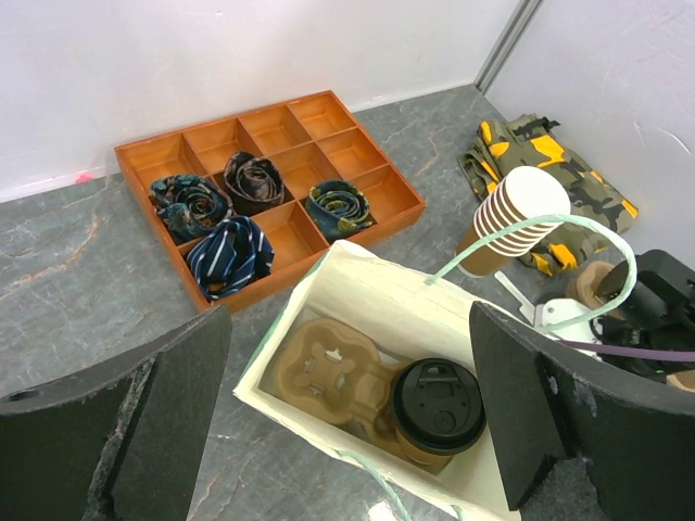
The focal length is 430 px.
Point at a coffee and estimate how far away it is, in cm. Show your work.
Location: (437, 407)
Opposite edges: (426, 358), (448, 456)
Span in pixels = sqrt((448 - 426)^2 + (456 - 358)^2) = 100 px
True span ≈ 8.5 cm
Distance = focal length * true span / span in pixels = 430 * 8.5 / 100 = 36.5 cm
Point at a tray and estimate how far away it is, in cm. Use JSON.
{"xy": [327, 370], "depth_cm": 50.5}
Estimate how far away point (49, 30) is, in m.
0.420
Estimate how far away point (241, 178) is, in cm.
54.8
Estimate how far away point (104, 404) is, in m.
0.075
